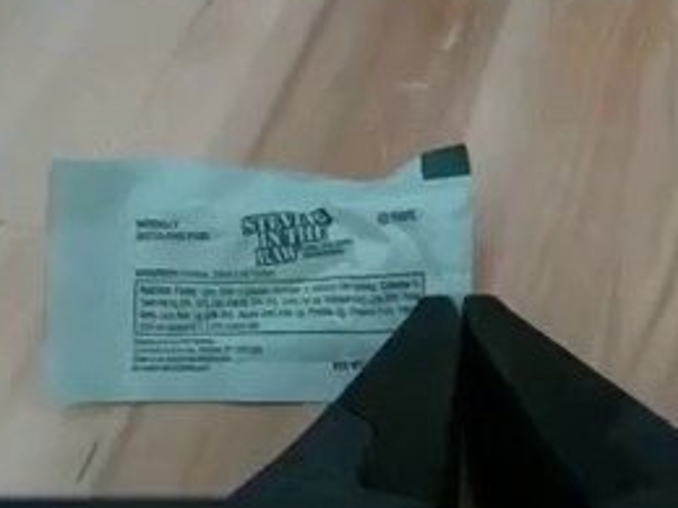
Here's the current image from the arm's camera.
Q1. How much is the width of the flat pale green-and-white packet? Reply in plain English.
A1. Just about 1.3 inches.

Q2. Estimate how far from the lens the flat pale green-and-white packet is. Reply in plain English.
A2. Looks like 4.7 inches.

